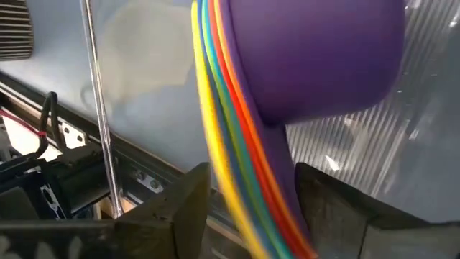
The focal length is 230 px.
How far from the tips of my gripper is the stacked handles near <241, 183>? The stacked handles near <241, 183> is 0.8in away.
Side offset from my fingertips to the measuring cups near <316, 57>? It comes to 0.8in to the right.
